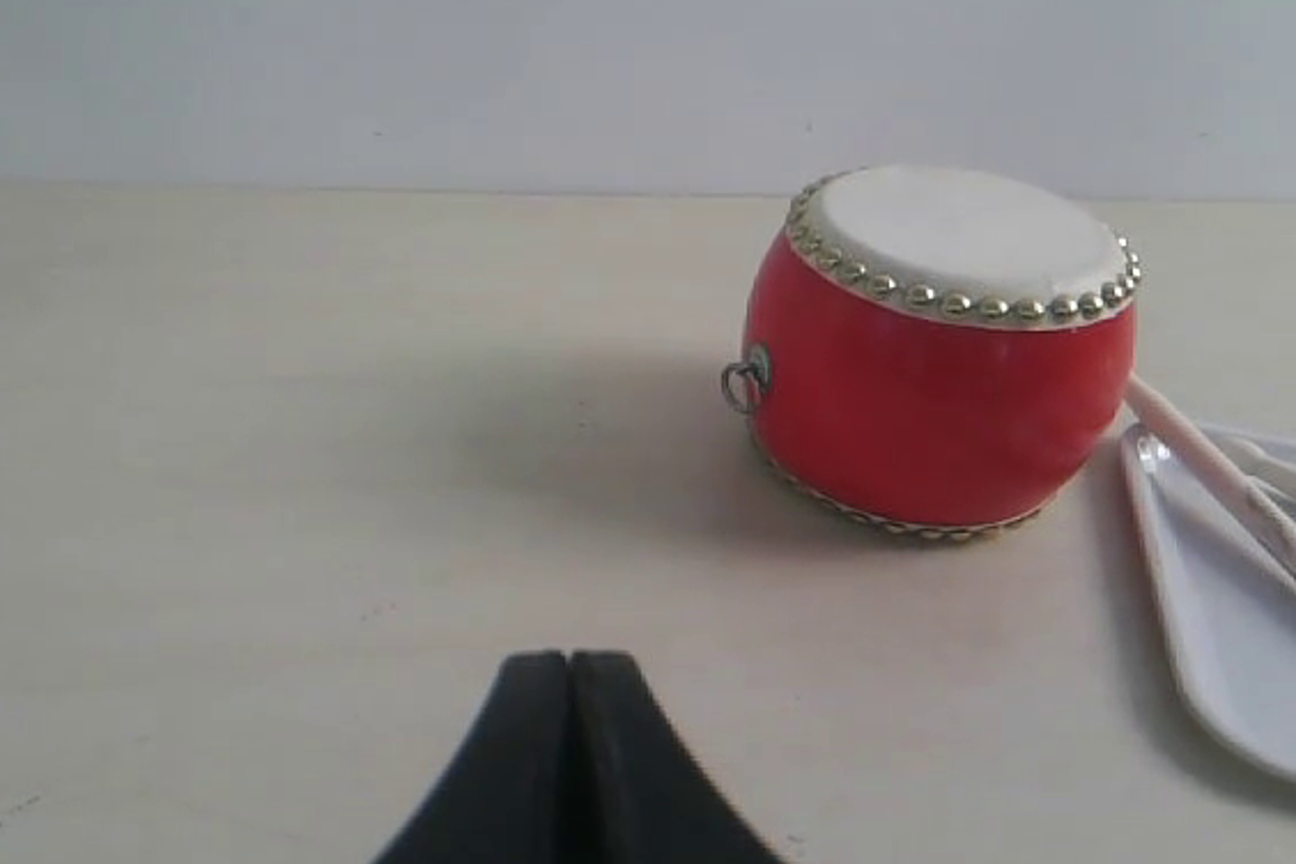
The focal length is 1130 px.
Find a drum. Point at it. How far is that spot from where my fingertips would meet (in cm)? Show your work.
Where the fingertips would meet: at (572, 734), depth: about 12.0 cm
Drum: at (938, 359), depth: about 37.5 cm
Ahead = object depth - fingertip depth = 37.5 - 12.0 = 25.5 cm
Right of the fingertips: about 12.4 cm
Down from the fingertips: about -5.6 cm
Distance = sqrt(ahead^2 + right^2 + down^2) = sqrt(25.5^2 + 12.4^2 + (-5.6)^2) = 28.9 cm
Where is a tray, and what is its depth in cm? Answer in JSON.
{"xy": [1228, 623], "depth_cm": 39.5}
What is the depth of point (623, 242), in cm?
63.1
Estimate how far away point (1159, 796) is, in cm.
33.5
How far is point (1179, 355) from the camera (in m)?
0.555
